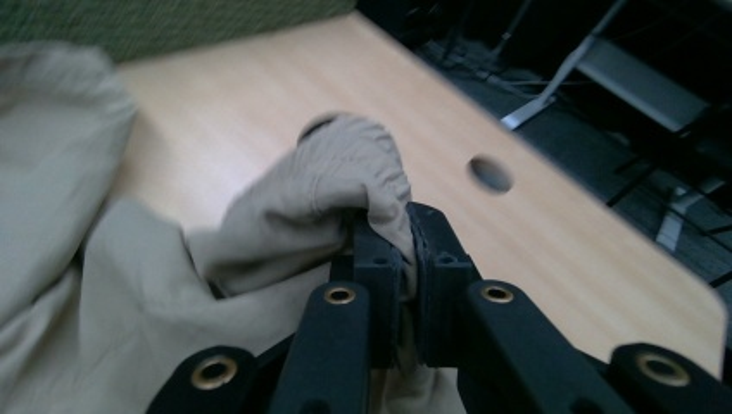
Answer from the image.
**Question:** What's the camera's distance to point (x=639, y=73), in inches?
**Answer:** 62.6 inches

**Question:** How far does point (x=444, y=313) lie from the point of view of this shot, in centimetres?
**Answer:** 8.0 centimetres

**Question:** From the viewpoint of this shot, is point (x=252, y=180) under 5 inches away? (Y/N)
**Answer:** N

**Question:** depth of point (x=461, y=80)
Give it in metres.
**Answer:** 1.845 metres

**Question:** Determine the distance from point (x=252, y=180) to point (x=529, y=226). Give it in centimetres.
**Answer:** 25.2 centimetres

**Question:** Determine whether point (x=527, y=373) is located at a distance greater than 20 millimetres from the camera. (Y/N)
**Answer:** Y

